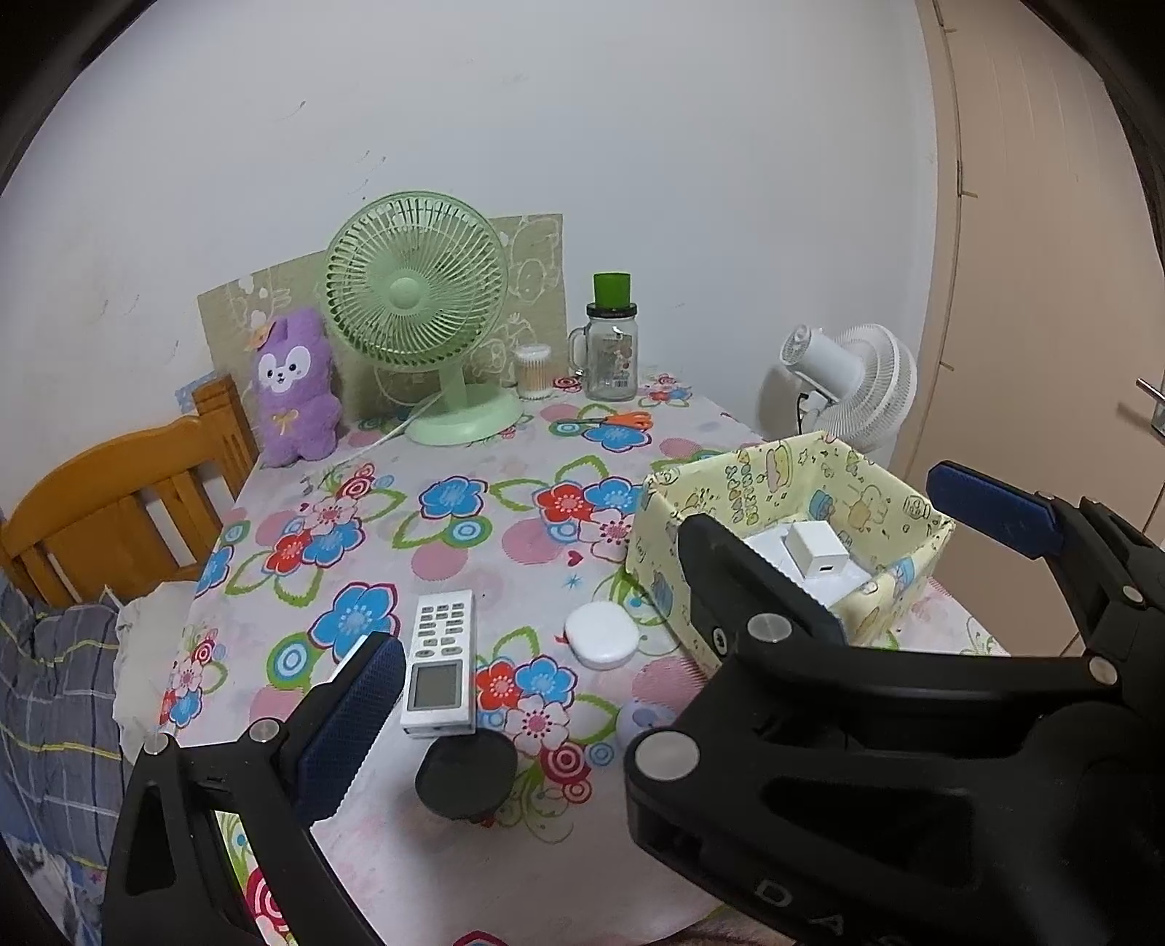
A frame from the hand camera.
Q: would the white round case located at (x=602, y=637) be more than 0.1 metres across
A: no
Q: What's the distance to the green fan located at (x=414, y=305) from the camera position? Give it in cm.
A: 41 centimetres or so.
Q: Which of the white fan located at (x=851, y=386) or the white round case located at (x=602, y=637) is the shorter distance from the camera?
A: That's the white round case.
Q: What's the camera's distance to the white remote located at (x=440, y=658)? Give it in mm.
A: Around 272 millimetres.
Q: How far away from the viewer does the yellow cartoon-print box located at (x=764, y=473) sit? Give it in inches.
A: About 13 inches.
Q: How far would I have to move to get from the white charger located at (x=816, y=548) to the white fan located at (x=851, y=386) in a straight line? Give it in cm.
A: Straight line: 58 centimetres.
